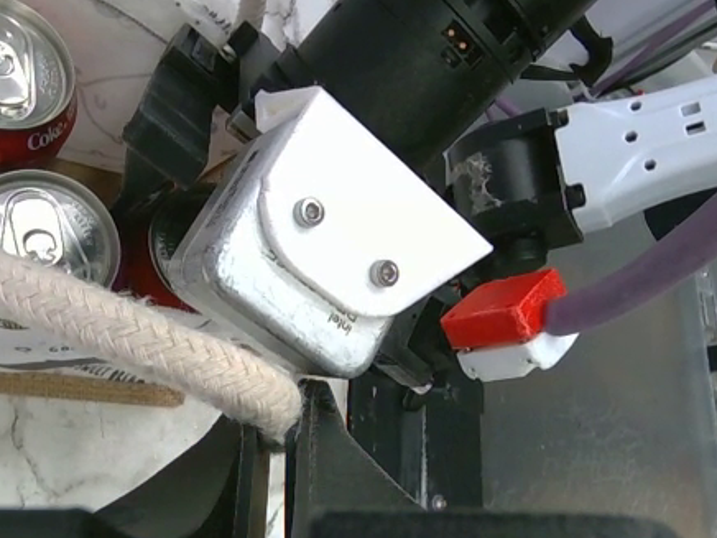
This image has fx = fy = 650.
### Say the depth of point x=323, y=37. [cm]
18.8 cm.

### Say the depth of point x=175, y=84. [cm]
19.0 cm.

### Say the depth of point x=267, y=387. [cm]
10.0 cm.

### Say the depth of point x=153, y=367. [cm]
9.4 cm.

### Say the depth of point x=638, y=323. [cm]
68.9 cm.

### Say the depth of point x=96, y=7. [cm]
25.2 cm.

